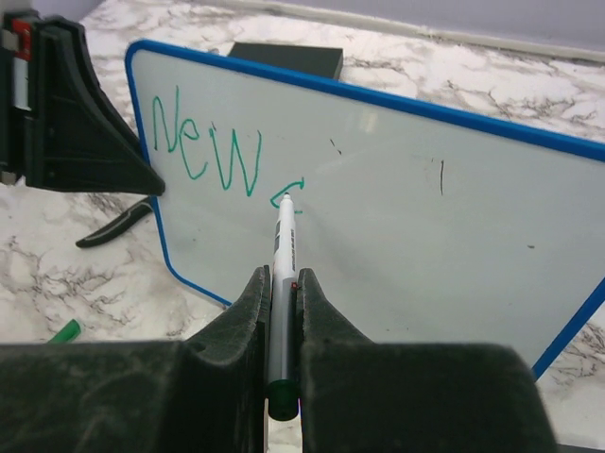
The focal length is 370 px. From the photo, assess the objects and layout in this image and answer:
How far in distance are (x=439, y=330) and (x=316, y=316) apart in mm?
177

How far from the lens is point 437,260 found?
214 mm

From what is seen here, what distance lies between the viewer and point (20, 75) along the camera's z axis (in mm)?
208

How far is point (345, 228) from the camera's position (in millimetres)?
222

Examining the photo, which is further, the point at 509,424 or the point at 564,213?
the point at 564,213

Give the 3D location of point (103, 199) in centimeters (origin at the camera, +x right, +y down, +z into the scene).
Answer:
(-23.8, -3.5, 43.4)

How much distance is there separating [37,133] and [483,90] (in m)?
0.47

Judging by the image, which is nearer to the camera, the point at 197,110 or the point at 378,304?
the point at 197,110

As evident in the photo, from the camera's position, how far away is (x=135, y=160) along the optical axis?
263mm

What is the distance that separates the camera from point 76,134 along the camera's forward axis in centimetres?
23.9

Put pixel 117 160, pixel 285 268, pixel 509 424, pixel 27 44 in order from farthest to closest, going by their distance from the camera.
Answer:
1. pixel 117 160
2. pixel 27 44
3. pixel 285 268
4. pixel 509 424

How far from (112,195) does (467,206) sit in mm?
399

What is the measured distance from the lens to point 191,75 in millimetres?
219

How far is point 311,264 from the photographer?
0.26 meters

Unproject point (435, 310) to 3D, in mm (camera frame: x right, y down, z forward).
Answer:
(82, 52, 234)

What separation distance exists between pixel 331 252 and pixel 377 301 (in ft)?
0.16

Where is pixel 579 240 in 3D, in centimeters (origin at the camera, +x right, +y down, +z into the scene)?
(13.0, 0.5, 17.3)

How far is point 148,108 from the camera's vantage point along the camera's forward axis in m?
0.25

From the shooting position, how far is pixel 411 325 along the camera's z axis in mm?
249

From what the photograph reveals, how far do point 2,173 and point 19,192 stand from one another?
11.50 inches

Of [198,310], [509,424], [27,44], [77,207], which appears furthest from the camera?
[77,207]

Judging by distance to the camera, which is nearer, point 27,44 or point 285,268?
point 285,268

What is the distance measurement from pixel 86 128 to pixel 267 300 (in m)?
0.20
